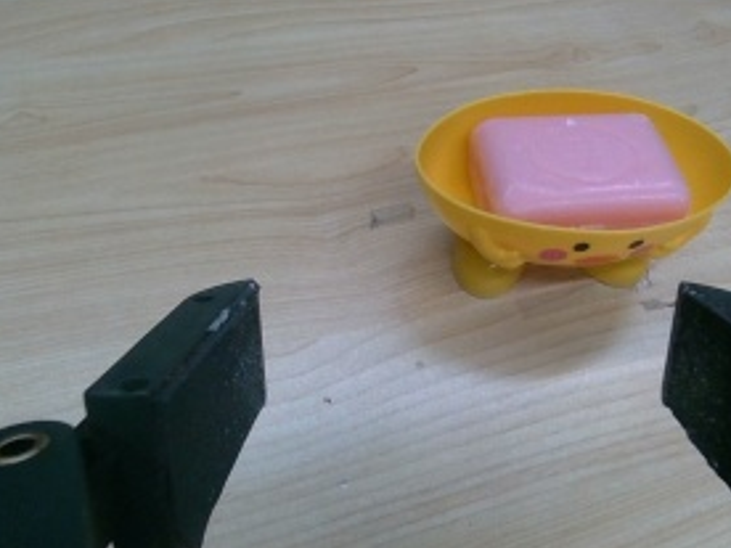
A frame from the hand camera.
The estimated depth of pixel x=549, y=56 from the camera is 13.4 inches.
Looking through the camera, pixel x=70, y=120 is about 11.5 inches away.
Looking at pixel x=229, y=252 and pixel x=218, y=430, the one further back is pixel x=229, y=252.
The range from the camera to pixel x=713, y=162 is 8.6 inches.
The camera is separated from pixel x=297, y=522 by 7.5 inches.
